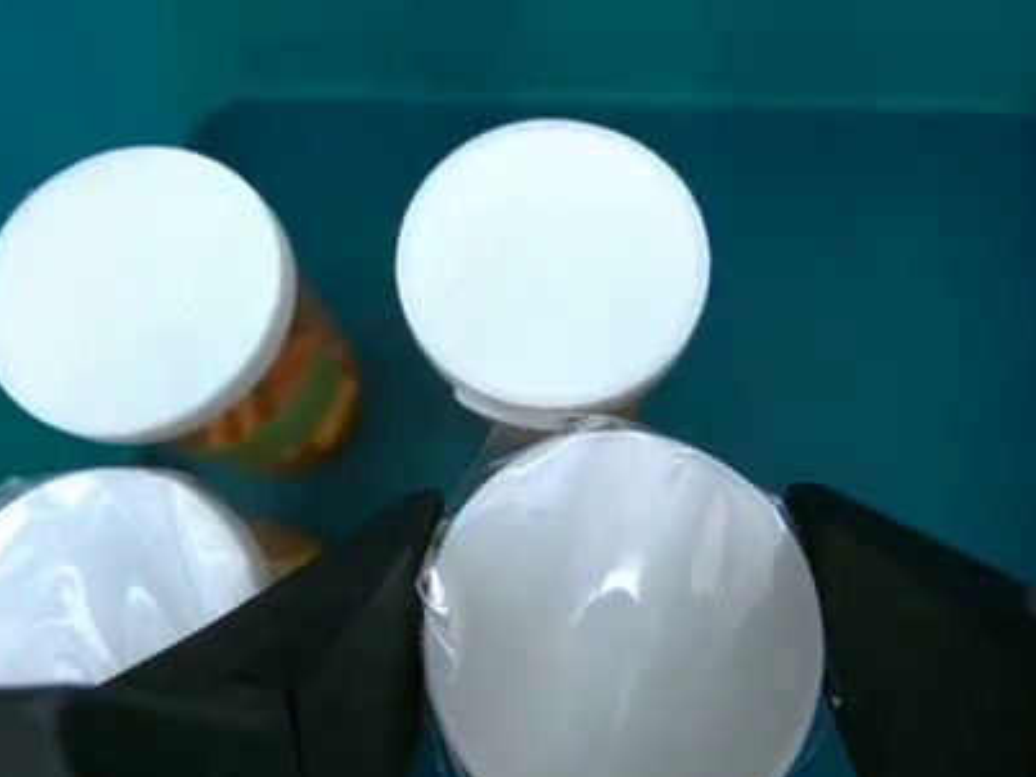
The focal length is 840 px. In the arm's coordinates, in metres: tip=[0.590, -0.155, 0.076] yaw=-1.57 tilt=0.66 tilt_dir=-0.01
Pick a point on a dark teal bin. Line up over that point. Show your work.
Dark teal bin: at (993, 109)
Where the gripper would land: (611, 524)
Gap right in the picture ~ 0.104 m
Gap up in the picture ~ 0.110 m
Picture right, in the arm's axes = (cos(yaw), sin(yaw)) = (cos(-1.57), sin(-1.57)) = (0.001, -1.000)
Picture up, in the arm's axes = (-sin(yaw), cos(yaw)) = (1.000, 0.001)
Move = gap right * picture right + gap up * picture up = 0.104 * (0.001, -1.000) + 0.110 * (1.000, 0.001) = (0.110, -0.104) m
Target = tip + move = (0.590, -0.155) + (0.110, -0.104) = (0.700, -0.259) m
Distance to move = sqrt(0.110**2 + (-0.104)**2) = 0.151 m
Lined up already (within 0.02 m)? 0.151 >= 0.02, so no
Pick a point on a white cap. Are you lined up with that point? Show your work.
White cap: at (142, 276)
Where the gripper would land: (611, 524)
Gap right in the picture ~ -0.067 m
Gap up in the picture ~ 0.037 m
Picture right, in the arm's axes = (cos(yaw), sin(yaw)) = (cos(-1.57), sin(-1.57)) = (0.001, -1.000)
Picture up, in the arm's axes = (-sin(yaw), cos(yaw)) = (1.000, 0.001)
Move = gap right * picture right + gap up * picture up = -0.067 * (0.001, -1.000) + 0.037 * (1.000, 0.001) = (0.037, 0.067) m
Target = tip + move = (0.590, -0.155) + (0.037, 0.067) = (0.627, -0.088) m
Distance to move = sqrt(0.037**2 + 0.067**2) = 0.077 m
Lined up (within 0.02 m)? 0.077 >= 0.02, so no
